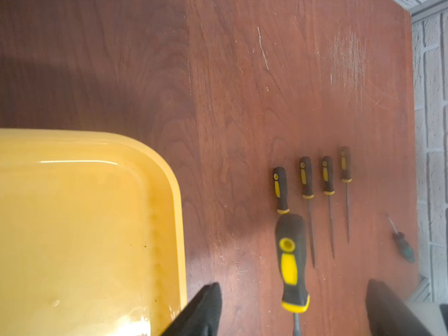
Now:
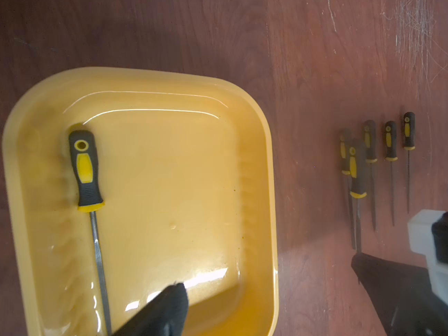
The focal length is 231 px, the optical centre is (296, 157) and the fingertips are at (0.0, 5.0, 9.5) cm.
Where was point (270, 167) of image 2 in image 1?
[178, 227]
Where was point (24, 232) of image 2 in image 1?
out of view
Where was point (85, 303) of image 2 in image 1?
out of view
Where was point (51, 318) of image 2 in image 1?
out of view
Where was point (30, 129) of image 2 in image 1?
out of view
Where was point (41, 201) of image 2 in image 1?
out of view
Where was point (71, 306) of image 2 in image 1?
out of view
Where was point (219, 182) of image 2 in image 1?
[123, 239]
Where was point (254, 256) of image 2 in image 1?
[166, 322]
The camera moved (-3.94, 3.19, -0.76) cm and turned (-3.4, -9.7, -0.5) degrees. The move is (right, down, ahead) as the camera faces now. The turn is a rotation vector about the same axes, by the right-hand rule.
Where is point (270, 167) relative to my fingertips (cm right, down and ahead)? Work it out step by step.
In image 1: (178, 227)
Lens distortion: small
With the camera's turn undone = (178, 227) rotated by (3.4, 9.7, 0.5) degrees = (225, 207)
Parallax in x = 225 - 270 = -45 px
Pixels from centre = 225 - 296 = -71 px
Depth = (focal length · move right - pixels from centre · move ahead) / parallax = (231 · (-3.94) - (-71) · (-0.76)) / (-45) = (-910.14 - 53.96) / (-45) = -964.1 / (-45) = 21.4 cm
Right of the camera = (x - centre x) · depth / focal length = (270 - 296) · 21.4 / 231 = -2.4 cm
Down from the camera = (y - centre y) · depth / focal length = (167 - 157) · 21.4 / 231 = 0.9 cm
From the fingertips = (right, down, depth) - fingertips = (-2.4, 0.9, 21.4) - (0.0, 5.0, 9.5) = (-2.4, -4.1, 11.9) cm
Would closing now pinch that exact spot? no
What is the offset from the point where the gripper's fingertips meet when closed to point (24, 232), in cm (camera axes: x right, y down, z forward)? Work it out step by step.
In image 1: out of view, so can't triangulate
Estimated depth ≈ 13.5 cm
Right of the camera ≈ -16.0 cm
Down from the camera ≈ 4.1 cm
From the fingertips = (right, down, depth) - fingertips = (-16.0, 4.1, 13.5) - (0.0, 5.0, 9.5) = (-16.0, -0.9, 4.0) cm
Would closing now pinch that exact spot? no
